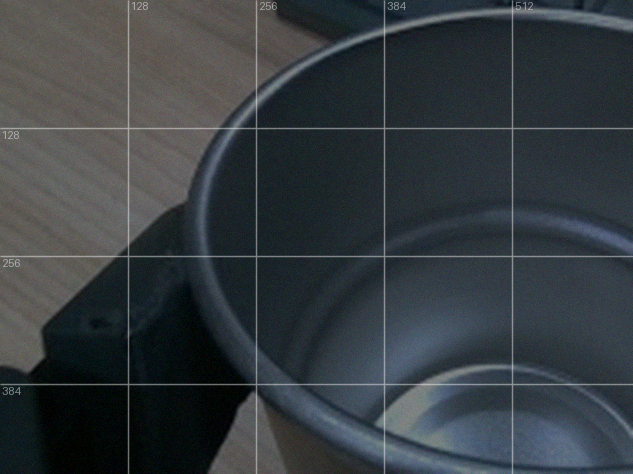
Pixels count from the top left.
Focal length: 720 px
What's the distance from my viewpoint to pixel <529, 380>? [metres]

About 0.125m.

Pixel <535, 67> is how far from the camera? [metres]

Its depth is about 0.094m.

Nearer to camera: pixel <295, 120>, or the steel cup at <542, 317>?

The closer one is pixel <295, 120>.

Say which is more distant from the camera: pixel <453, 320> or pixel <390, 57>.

Pixel <453, 320> lies farther out.

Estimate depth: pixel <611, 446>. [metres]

About 0.113m.

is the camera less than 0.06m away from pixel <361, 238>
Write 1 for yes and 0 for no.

0

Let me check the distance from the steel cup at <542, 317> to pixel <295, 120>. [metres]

About 0.060m apart.

